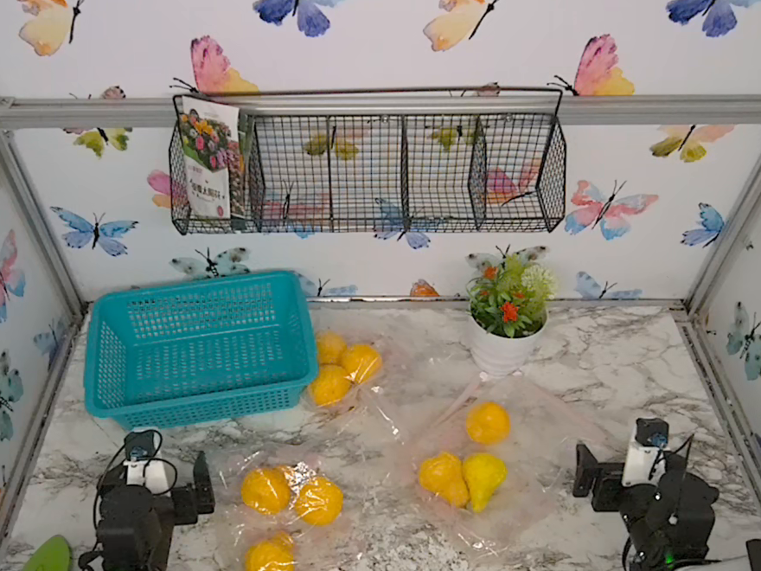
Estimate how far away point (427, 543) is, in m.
0.934
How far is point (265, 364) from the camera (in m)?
1.141
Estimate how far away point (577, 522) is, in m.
0.953
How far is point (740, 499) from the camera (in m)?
0.978
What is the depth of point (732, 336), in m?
1.167
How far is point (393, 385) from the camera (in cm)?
112.1
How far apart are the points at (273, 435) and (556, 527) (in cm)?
45.3
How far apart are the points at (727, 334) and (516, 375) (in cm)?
40.5
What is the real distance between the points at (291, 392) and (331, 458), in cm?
12.1
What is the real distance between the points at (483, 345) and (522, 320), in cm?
7.9
